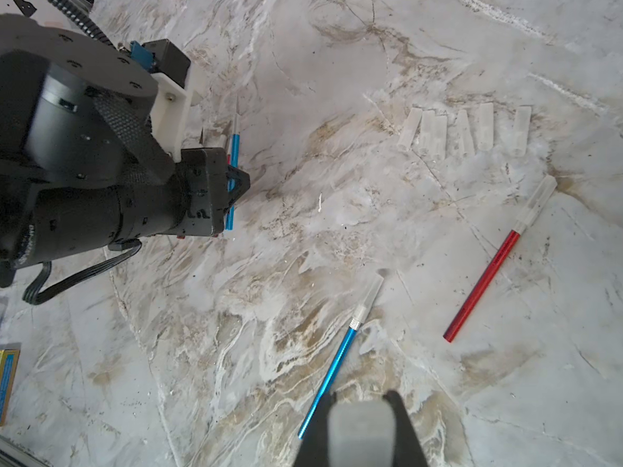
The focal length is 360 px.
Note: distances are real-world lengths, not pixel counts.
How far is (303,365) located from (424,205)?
0.172 meters

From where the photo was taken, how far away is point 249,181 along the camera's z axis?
0.388 meters

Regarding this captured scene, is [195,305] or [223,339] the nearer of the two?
[223,339]

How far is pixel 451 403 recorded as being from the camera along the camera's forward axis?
10.21 inches

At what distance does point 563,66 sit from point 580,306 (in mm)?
185

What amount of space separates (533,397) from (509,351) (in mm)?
30

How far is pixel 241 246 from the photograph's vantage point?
0.402 m

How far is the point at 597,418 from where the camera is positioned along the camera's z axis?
212mm

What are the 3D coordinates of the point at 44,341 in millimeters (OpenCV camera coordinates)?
(-354, 133, 544)

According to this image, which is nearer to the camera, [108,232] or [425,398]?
[108,232]

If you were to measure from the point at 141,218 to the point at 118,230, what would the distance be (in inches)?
0.64

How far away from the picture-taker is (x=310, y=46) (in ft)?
1.387

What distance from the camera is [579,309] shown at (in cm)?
22.8

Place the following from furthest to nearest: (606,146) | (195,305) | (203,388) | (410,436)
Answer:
(195,305) > (203,388) > (606,146) > (410,436)

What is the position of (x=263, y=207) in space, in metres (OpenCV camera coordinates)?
(-0.050, -0.027, 0.399)

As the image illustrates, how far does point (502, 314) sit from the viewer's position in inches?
9.96

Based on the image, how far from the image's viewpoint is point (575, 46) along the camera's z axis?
0.264 meters

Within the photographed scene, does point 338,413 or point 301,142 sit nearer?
point 338,413

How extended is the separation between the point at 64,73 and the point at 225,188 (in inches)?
5.39

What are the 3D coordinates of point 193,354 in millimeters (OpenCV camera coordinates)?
(-120, 116, 401)

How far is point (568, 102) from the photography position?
258mm

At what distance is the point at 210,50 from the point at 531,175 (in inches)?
18.15

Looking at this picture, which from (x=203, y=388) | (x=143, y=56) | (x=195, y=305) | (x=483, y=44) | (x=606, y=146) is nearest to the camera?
(x=606, y=146)
